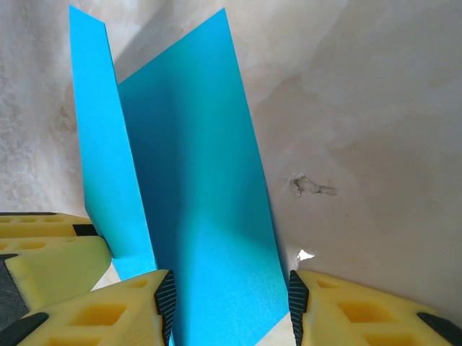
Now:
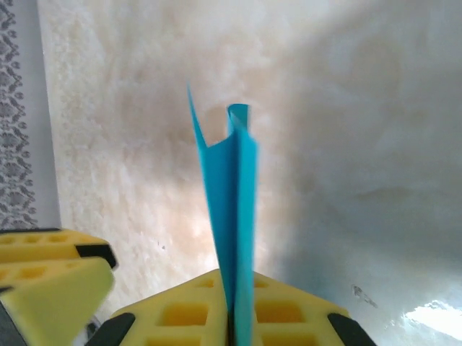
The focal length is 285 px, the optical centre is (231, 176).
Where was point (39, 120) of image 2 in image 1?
out of view
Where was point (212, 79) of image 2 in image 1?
[59, 56]
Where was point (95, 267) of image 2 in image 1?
moved
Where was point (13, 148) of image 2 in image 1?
out of view
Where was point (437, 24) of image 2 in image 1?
out of view
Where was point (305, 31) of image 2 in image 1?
out of view
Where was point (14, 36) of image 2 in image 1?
out of view
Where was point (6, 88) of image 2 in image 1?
out of view
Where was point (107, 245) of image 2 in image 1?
moved
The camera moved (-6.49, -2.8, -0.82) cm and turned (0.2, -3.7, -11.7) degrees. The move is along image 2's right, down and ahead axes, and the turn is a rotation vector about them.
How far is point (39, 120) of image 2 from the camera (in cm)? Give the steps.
In image 1: out of view, so can't triangulate
Estimated depth ≈ 58.9 cm
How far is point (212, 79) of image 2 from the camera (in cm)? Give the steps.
In image 1: (59, 56)
Lens distortion: small
Corrected for the turn = (59, 56) rotated by (-0.2, 3.7, 11.7) degrees = (110, 32)
Parallax in x = 110 - 212 = -102 px
Pixels from centre = 110 - 231 = -121 px
Depth = (focal length × move right - pixels from centre × move ahead) / parallax = (285 × (-6.49) - (-121) × (-0.82)) / (-102) = (-1849.65 - 99.22) / (-102) = -1948.87 / (-102) = 19.1 cm
